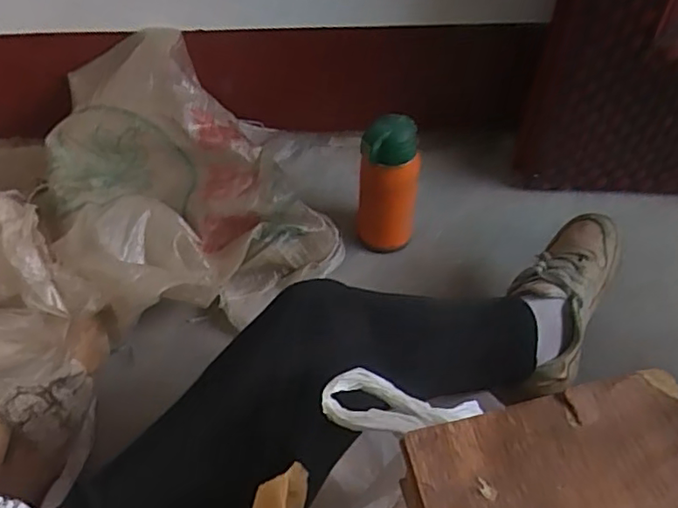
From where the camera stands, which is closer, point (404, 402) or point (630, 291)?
point (404, 402)

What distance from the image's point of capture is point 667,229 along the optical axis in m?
0.883

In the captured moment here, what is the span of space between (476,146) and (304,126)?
1.090 ft

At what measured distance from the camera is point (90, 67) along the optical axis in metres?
0.988

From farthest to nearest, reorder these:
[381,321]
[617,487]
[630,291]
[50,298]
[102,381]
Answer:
[630,291], [102,381], [50,298], [381,321], [617,487]

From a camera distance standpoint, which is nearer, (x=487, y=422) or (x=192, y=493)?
(x=487, y=422)

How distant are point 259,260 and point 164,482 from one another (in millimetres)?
457

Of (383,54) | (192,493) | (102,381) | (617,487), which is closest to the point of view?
(617,487)

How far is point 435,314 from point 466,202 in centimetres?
48.1

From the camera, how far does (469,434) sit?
12.58 inches

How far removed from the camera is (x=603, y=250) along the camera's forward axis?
75.1 centimetres

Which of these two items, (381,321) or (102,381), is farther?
(102,381)

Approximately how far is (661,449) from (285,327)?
25.1 centimetres

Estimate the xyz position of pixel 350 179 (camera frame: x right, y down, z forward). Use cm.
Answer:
(2.0, -12.4, 102.1)

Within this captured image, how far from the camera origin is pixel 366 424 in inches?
14.66

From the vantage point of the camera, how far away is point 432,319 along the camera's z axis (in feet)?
1.829

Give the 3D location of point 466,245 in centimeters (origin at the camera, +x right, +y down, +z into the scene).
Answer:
(19.6, -1.3, 93.6)

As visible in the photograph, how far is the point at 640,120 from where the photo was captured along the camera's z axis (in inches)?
33.90

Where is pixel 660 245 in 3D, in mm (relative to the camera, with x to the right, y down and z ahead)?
(457, -12, 870)

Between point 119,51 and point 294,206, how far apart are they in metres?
0.389

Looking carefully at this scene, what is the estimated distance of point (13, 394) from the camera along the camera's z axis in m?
0.599

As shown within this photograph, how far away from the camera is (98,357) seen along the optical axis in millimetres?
751

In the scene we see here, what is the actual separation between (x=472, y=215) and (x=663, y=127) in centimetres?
29.6
